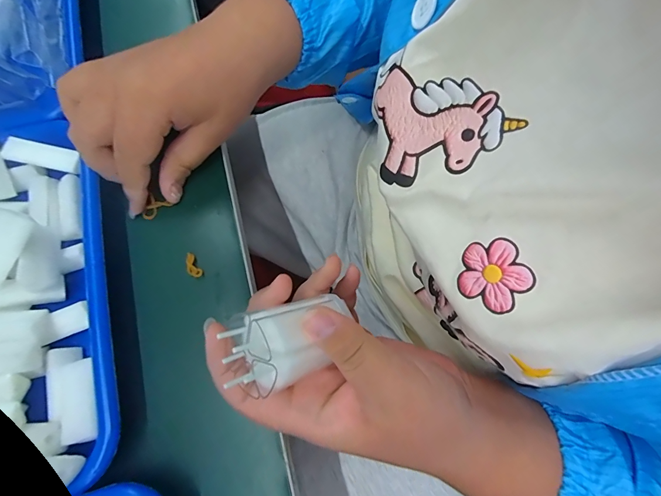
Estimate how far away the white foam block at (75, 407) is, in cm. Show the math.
Opposite edges: (70, 362), (78, 443)
Real size ≈ 4.7 cm
Size in pixels = √((78 − 70)² + (443 − 362)²) = 81 px
Focal length ≈ 350 px
Depth = focal length × real size / size in pixels = 350 × 4.7 / 81 = 20.3 cm
